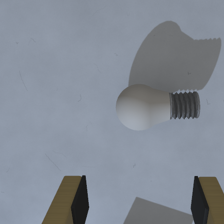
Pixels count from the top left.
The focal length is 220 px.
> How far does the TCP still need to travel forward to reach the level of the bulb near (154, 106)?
8.4 cm
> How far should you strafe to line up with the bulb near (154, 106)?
1.2 cm to the right
